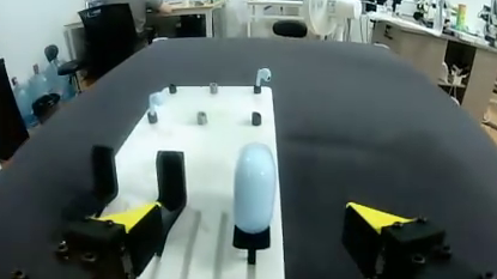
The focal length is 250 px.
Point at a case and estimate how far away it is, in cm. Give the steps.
Location: (256, 185)
Edges: (233, 187), (275, 189)
Apparent size = √((275 − 233)² + (189 − 187)²) = 42 px
Real size ≈ 2.2 cm
Distance = focal length × real size / apparent size = 250 × 2.2 / 42 = 13.1 cm
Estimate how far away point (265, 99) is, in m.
0.33
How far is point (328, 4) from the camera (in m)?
1.07
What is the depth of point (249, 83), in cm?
39.0
